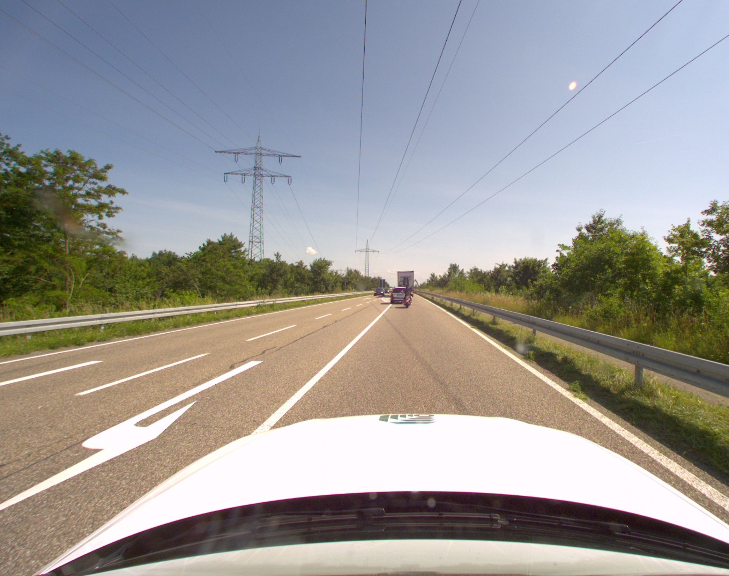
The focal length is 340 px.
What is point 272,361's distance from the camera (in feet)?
24.0

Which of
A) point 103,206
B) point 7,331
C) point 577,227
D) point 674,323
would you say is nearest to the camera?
point 674,323

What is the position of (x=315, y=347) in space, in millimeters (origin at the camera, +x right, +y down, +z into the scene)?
(-1178, 1490, 8808)

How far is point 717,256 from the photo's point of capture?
9.26 m

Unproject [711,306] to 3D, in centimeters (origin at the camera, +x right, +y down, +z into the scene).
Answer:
(834, 45, 722)

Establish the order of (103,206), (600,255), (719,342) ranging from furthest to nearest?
(103,206)
(600,255)
(719,342)

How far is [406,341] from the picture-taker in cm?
948

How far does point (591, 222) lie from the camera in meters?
24.4

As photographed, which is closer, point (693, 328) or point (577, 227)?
point (693, 328)

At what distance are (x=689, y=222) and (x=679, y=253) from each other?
3.91 ft

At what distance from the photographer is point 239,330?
13059 mm

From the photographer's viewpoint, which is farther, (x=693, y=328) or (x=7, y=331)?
(x=7, y=331)

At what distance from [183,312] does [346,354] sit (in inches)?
397

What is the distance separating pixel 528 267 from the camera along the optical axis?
3992cm

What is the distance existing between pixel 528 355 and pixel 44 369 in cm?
956

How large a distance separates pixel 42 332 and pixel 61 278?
56.4 ft

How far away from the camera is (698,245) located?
10.1 m

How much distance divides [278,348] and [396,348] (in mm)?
2976

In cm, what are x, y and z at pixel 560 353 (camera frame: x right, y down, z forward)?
(399, 131, 644)

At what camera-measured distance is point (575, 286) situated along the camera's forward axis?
1489 centimetres

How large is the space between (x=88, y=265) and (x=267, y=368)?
85.5 feet

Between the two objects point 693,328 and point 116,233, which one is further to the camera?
point 116,233

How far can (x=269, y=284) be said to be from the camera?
45512mm
